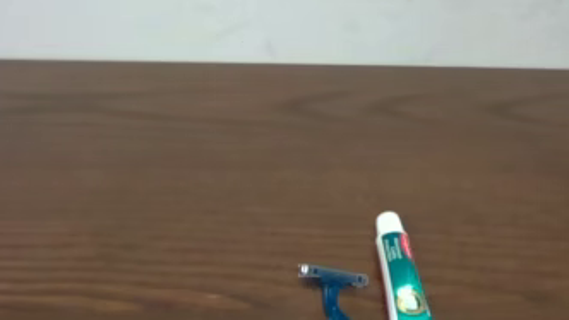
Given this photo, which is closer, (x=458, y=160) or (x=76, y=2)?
(x=458, y=160)

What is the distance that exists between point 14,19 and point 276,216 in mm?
388

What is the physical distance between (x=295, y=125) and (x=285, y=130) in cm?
1.3

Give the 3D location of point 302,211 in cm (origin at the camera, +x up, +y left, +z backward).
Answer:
(-3.6, -1.4, -39.8)

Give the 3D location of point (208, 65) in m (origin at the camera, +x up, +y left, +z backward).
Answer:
(0.099, 0.077, -0.611)

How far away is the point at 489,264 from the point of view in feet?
1.117

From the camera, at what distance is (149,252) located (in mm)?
371

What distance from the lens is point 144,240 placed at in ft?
1.251

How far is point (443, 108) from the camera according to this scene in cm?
51.5

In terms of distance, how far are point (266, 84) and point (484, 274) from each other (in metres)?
0.314

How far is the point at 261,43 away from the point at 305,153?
0.617 ft

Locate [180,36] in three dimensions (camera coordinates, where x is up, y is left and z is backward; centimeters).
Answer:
(12.8, 10.4, -60.6)

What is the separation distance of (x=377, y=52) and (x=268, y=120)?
0.164 metres

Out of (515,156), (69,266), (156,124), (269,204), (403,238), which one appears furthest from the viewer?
(156,124)

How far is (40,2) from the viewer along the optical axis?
1.972ft

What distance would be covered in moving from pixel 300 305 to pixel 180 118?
0.811 ft

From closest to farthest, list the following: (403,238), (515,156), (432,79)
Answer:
(403,238)
(515,156)
(432,79)

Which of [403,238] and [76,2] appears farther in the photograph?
[76,2]

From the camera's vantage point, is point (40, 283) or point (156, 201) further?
point (156, 201)

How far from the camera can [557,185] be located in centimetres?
40.7

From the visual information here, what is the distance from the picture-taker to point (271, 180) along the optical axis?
43.0 cm

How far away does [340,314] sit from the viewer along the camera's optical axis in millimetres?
314

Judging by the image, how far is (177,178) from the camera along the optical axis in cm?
43.8
